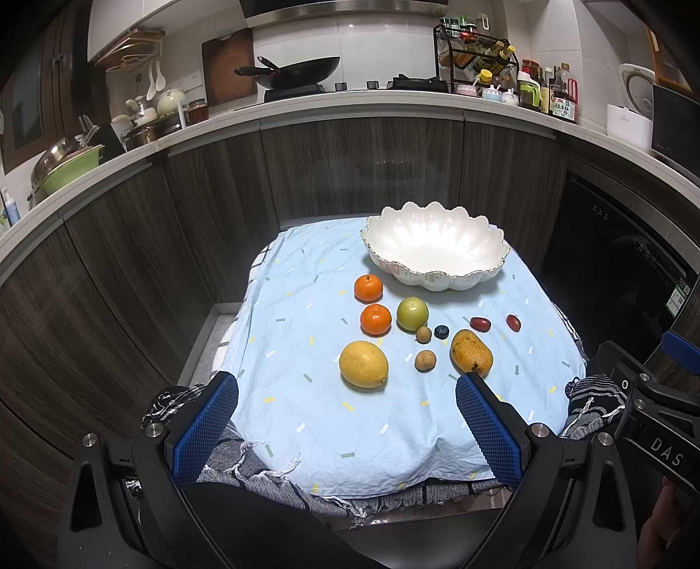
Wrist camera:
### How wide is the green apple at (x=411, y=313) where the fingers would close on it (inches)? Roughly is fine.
2in

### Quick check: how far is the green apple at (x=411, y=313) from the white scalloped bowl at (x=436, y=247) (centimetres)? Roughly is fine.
24cm

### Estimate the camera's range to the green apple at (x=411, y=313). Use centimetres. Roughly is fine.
37cm

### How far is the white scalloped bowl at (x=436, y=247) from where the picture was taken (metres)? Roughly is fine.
0.55m

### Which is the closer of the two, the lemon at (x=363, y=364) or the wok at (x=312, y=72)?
the lemon

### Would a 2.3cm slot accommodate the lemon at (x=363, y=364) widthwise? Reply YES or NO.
NO

